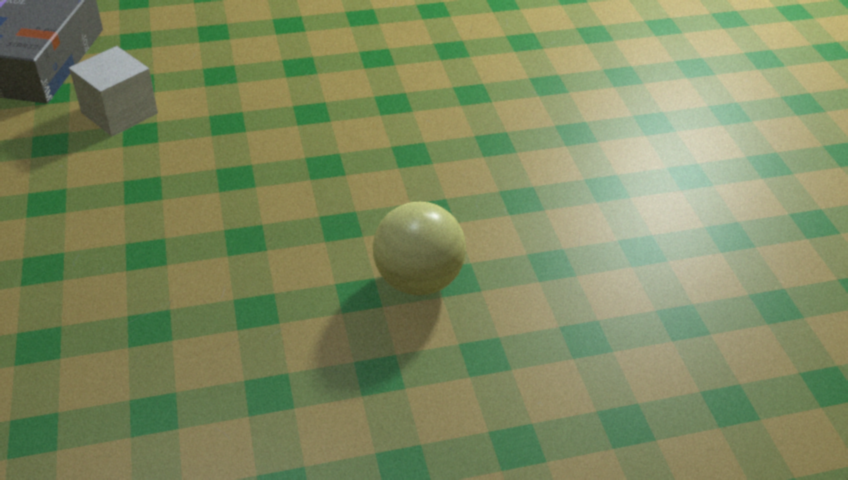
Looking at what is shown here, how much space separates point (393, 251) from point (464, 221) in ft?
0.224

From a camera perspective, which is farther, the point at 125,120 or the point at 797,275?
the point at 125,120

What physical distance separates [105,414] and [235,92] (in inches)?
8.31

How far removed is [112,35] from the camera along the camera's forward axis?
0.552 metres

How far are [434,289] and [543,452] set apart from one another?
0.269 ft

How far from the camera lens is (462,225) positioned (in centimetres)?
44.7

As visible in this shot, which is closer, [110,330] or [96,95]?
[110,330]

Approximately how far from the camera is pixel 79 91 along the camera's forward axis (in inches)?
19.11

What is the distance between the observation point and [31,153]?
0.475m

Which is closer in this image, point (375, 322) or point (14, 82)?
point (375, 322)

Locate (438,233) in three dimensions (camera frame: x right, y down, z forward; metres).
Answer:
(0.006, -0.003, 0.389)

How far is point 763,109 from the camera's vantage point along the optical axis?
51.9 cm

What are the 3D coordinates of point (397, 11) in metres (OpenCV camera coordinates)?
(-0.016, -0.139, 0.580)

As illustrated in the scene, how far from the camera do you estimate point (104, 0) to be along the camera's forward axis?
0.579m

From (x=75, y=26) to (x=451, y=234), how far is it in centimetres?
26.5

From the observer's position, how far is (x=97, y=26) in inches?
21.52

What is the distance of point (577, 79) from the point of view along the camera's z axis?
0.534m
